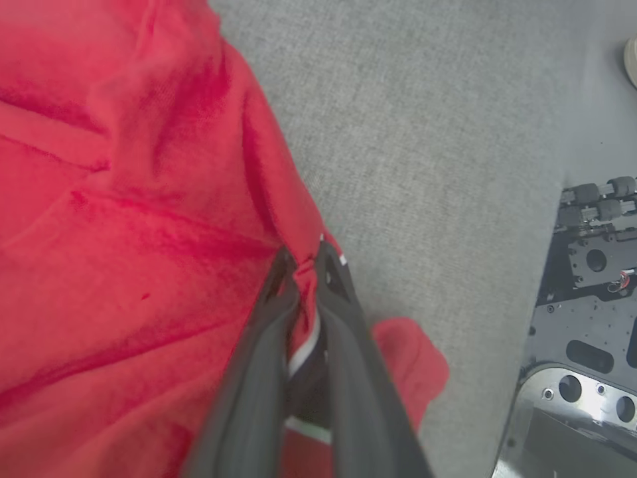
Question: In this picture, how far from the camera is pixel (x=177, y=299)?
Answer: Around 107 mm.

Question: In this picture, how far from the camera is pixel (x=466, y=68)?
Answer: Around 140 mm.

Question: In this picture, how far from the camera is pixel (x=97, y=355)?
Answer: Around 103 mm.

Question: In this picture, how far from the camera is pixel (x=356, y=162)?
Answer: Around 125 mm.

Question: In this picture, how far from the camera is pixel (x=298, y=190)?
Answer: Around 110 mm.

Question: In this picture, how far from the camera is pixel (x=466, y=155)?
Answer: Around 137 mm.

